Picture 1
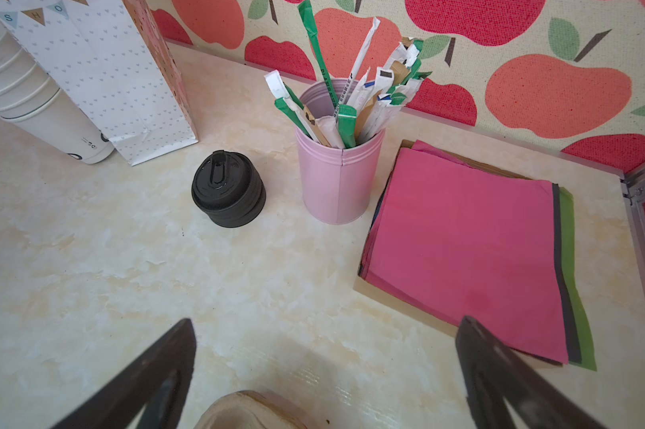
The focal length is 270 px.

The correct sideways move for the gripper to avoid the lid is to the right.
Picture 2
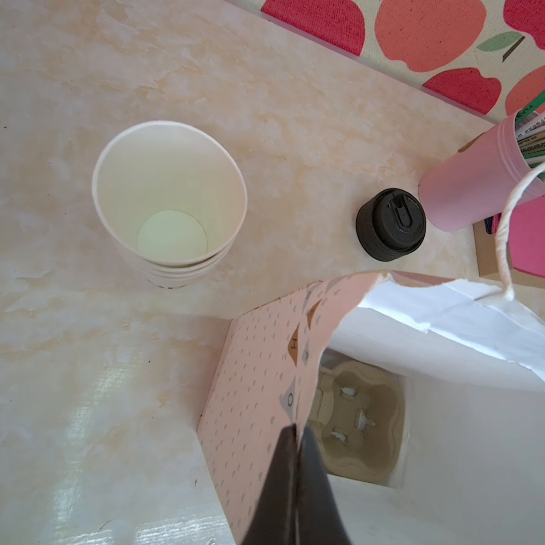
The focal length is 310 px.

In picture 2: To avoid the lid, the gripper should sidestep left.
